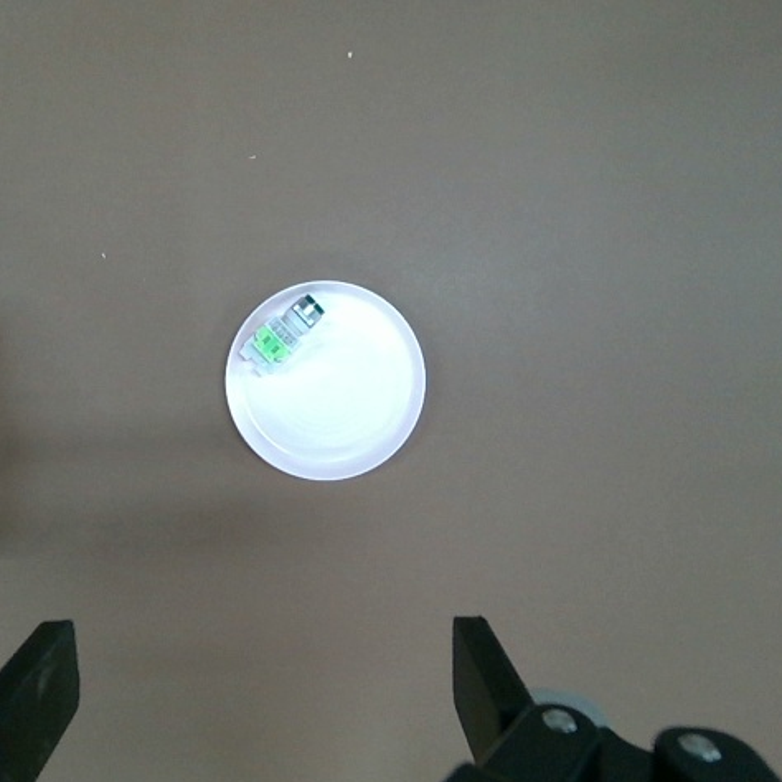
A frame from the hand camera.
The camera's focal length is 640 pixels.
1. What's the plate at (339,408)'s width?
From the image, the width of the plate at (339,408) is estimated at 7.3 inches.
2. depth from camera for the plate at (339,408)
The plate at (339,408) appears at a camera distance of 23.9 inches.
